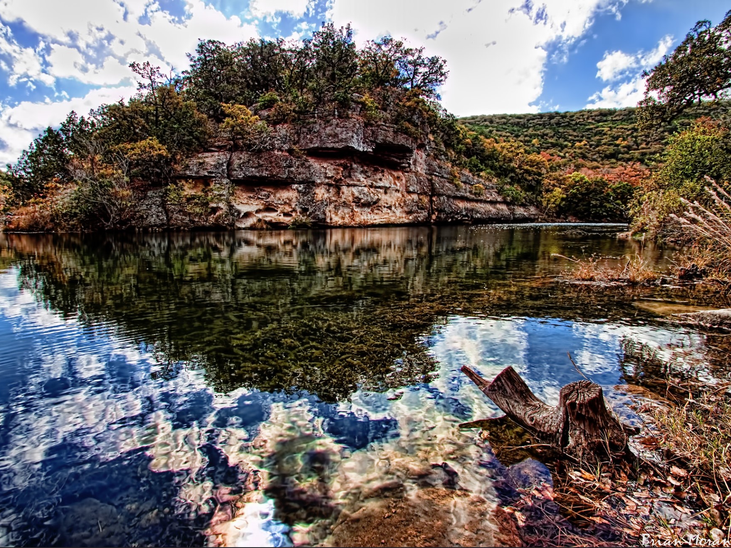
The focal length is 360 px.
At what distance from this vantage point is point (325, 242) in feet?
81.5

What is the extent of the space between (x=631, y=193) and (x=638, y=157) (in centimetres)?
2382

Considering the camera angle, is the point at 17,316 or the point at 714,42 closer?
the point at 17,316

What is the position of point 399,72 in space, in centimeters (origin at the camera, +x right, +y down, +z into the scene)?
(454, -2721, 4914)

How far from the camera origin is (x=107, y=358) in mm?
5700

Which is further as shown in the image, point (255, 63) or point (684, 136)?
point (255, 63)

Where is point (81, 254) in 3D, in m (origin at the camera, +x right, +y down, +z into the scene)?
(-14.92, -1.05, 18.47)

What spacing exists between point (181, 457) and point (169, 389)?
1565 millimetres

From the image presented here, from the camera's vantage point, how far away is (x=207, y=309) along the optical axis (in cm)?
844

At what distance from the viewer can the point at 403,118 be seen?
45.5 m

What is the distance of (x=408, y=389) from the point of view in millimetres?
4829

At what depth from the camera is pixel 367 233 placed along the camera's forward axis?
33.6 m

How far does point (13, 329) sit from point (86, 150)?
117 ft

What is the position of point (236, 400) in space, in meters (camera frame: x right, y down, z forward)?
(-1.64, 1.60, 4.52)

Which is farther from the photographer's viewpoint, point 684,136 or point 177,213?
point 177,213

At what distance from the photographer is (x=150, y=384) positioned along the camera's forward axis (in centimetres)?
492

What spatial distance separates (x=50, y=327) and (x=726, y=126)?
26493 millimetres

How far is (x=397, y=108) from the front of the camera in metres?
45.5

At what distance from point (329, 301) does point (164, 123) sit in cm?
3703

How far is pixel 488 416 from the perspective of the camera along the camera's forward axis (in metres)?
4.25

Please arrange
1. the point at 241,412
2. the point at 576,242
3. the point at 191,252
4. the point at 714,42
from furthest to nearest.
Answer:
the point at 576,242, the point at 191,252, the point at 714,42, the point at 241,412

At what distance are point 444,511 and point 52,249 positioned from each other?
26.4m

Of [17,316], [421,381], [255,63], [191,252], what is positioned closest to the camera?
[421,381]
